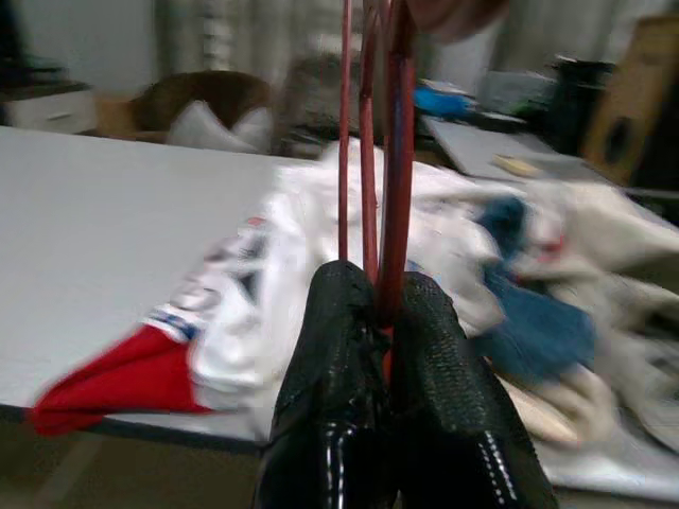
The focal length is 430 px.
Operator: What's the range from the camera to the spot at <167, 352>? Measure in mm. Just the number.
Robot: 301
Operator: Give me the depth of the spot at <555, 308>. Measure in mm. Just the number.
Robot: 331
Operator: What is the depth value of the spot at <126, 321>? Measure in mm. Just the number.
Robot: 355
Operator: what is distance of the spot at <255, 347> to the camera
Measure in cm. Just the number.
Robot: 28.6
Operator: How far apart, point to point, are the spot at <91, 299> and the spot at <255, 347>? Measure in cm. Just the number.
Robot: 19.3
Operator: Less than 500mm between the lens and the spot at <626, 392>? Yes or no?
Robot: yes
